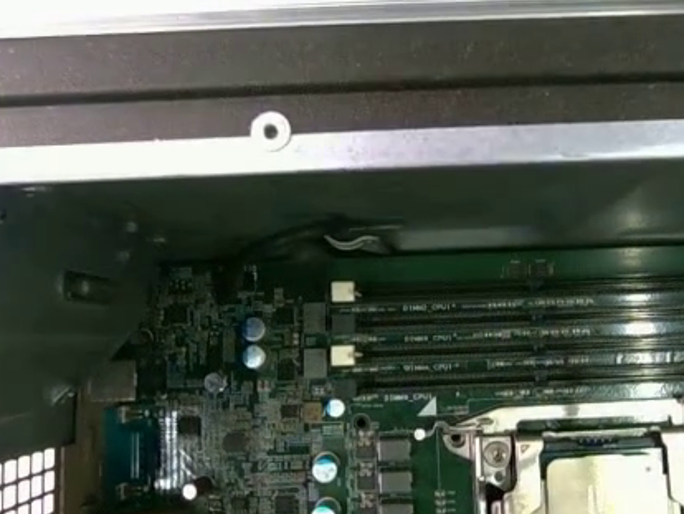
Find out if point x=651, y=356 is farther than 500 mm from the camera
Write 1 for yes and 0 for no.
0
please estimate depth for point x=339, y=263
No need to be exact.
229 mm.
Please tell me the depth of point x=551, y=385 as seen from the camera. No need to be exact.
217 mm.
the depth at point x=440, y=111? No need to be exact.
81 mm.
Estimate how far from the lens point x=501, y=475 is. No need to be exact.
212 mm.
